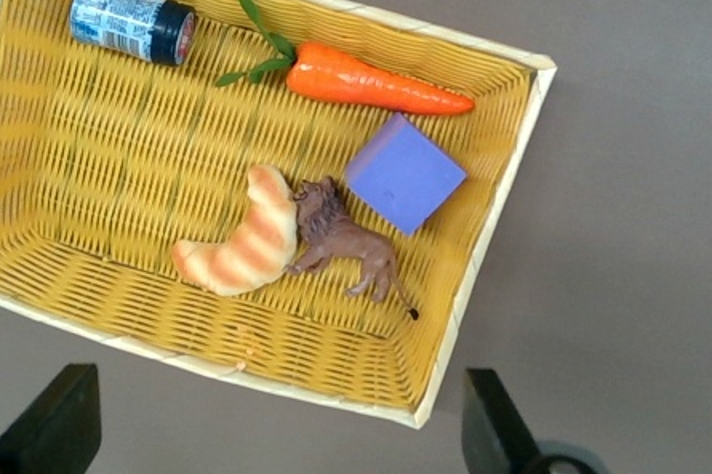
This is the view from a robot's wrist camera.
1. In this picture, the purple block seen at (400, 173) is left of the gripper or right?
right
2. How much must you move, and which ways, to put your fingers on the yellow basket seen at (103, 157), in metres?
left by 0.171, then up by 0.018, then forward by 0.351
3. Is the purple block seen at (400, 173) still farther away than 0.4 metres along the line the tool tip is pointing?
nope
